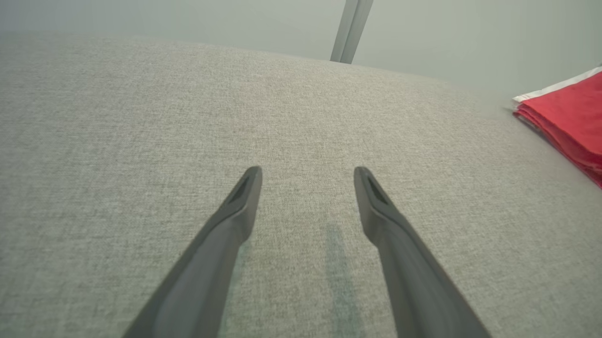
- Looking at this photo, what's the depth of the grey post located at column 350, row 30?
[1] 0.593 m
[2] 1.047 m
- [1]
- How far back from the lens is the surface at column 502, row 243?
[1] 0.195 m
[2] 0.096 m
[3] 0.279 m
[4] 0.137 m
- [4]
- Need to know how much deeper the surface at column 49, row 55 is than the surface at column 56, row 142.
[1] 0.059 m
[2] 0.041 m
- [1]
